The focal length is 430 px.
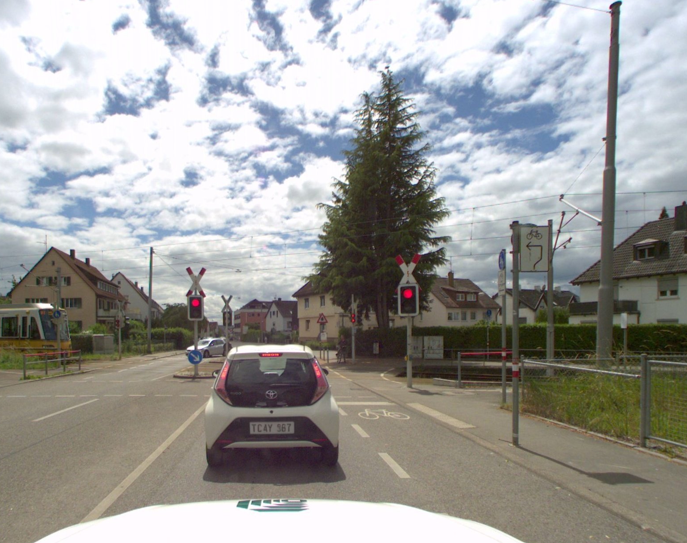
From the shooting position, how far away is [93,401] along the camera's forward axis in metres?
9.54

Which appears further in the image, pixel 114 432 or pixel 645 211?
pixel 645 211

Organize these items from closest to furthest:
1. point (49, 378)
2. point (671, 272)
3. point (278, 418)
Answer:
1. point (278, 418)
2. point (49, 378)
3. point (671, 272)

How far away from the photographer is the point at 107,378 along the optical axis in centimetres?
1544

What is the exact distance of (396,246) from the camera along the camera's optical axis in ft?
88.5

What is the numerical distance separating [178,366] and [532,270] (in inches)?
803

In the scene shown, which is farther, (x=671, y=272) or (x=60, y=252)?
(x=60, y=252)

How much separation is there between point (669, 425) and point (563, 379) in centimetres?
203

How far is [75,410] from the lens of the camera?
8148mm

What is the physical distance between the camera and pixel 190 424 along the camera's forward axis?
23.1 ft

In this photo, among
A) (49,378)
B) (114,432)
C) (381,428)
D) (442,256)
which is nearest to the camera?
(114,432)

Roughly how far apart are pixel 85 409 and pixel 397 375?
46.5 ft

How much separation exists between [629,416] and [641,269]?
3543 centimetres

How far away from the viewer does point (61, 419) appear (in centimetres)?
713

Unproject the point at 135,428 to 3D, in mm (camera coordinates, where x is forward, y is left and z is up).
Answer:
(6553, 3558, -2609)

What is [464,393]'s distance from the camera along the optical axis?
12.2 m

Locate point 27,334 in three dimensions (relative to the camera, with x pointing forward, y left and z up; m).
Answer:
(22.19, 18.57, -3.47)

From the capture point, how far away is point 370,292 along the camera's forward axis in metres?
29.8

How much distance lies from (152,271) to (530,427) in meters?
37.5

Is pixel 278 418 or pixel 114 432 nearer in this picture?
pixel 278 418

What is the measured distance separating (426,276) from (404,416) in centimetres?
2002

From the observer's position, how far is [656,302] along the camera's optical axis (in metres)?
36.5

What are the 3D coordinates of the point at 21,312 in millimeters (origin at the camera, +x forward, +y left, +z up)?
(22362, 19022, -2211)
